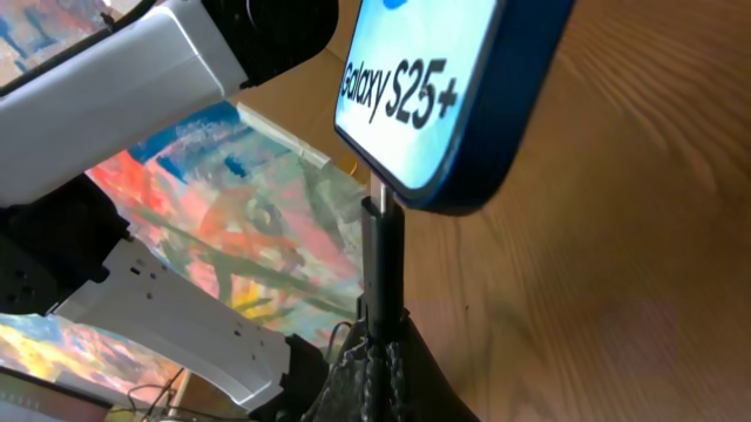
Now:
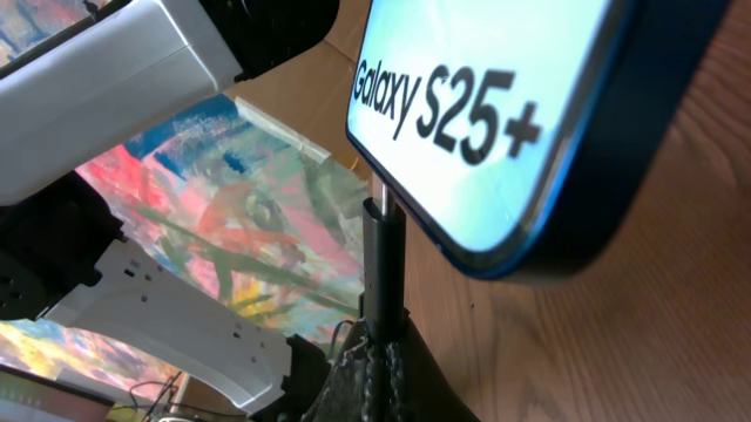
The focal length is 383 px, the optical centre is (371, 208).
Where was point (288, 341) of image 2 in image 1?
[286, 340]
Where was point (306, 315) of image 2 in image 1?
[305, 319]
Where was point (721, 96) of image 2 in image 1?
[704, 106]
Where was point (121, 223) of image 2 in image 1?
[127, 223]
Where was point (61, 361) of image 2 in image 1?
[60, 364]
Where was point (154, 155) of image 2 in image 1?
[156, 159]
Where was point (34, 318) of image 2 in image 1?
[44, 313]
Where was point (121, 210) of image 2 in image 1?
[123, 213]
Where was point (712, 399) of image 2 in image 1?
[692, 395]
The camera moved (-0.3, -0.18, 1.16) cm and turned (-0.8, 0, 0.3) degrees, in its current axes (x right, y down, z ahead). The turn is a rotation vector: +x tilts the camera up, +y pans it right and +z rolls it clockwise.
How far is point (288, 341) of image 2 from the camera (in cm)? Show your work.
Match in image 1: (286, 340)
Lens distortion: small
Corrected for the turn = (286, 340) rotated by (0.8, 0, -0.3) degrees = (287, 334)
Disparity in y = 334 - 341 = -7 px, too small to triangulate
Depth by eye ≈ 38.8 cm
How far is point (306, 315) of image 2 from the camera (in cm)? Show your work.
Match in image 1: (305, 319)
Lens distortion: small
Corrected for the turn = (305, 319) rotated by (0.8, 0, -0.3) degrees = (306, 314)
Disparity in y = 314 - 315 = -1 px, too small to triangulate
Depth by eye ≈ 127.7 cm
